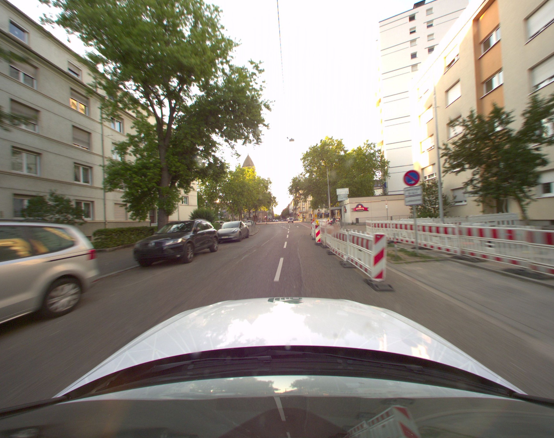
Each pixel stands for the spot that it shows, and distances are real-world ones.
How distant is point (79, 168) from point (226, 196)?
34431mm

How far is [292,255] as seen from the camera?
886cm

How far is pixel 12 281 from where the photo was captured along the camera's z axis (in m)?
3.16

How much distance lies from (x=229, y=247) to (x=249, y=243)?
192cm

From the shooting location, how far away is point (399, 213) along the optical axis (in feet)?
107

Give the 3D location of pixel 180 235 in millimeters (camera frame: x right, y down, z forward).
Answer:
(-3718, 628, 8209)

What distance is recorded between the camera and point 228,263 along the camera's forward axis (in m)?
7.63

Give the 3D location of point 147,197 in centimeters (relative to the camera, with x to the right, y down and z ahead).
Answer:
(-1014, -166, 1677)

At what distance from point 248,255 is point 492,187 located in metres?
11.8

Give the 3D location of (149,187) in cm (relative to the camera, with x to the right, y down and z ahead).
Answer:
(-826, -205, 1391)

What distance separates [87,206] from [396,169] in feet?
176

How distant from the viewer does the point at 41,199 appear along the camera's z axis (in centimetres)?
1303

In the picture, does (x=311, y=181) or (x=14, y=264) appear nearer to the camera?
(x=14, y=264)

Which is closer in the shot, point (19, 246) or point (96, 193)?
point (19, 246)

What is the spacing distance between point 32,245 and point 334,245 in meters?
8.20

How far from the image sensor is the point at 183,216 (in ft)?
132

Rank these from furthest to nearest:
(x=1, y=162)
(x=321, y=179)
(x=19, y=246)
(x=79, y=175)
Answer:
(x=321, y=179) > (x=79, y=175) > (x=1, y=162) > (x=19, y=246)

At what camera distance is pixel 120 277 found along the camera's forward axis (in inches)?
269

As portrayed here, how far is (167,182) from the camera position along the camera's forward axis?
15.2 metres

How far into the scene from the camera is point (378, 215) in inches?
1303

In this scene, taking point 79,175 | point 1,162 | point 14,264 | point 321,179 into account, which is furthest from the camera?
point 321,179

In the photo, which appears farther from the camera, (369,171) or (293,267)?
(369,171)

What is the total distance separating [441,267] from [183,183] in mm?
16482
